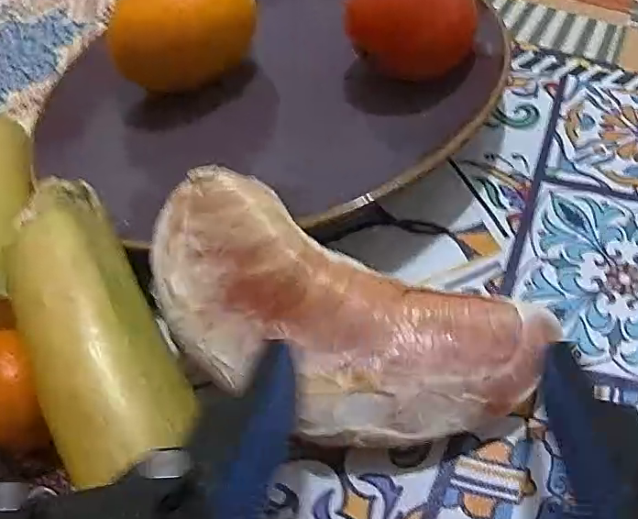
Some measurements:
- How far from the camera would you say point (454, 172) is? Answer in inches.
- 7.5in
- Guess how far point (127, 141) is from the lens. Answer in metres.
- 0.219m
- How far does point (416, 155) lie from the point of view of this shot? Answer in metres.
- 0.170m
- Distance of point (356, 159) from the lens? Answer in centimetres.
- 18.6cm
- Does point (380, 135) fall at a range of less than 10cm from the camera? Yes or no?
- No
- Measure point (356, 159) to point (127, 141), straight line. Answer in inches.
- 3.8in
